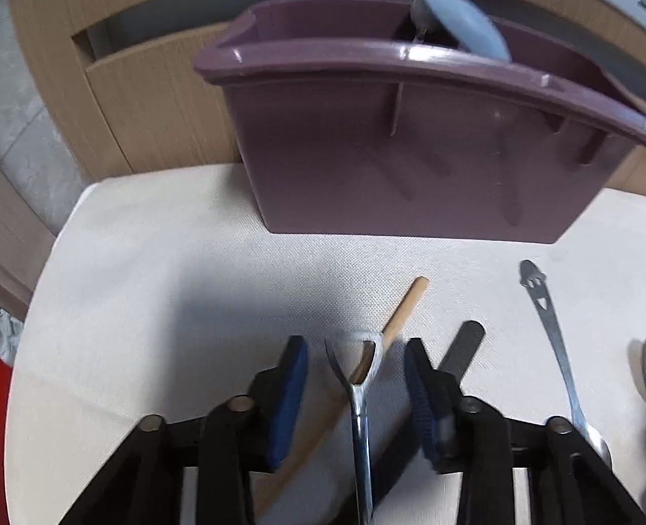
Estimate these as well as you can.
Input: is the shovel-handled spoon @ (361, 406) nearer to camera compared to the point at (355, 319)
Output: yes
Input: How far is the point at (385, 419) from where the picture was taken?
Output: The camera is 11.6 centimetres from the point at (385, 419).
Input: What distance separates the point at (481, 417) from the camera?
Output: Approximately 6.9 centimetres.
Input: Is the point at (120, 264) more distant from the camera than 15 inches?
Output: no
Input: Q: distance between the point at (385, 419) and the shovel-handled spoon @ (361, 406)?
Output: 1.1 centimetres
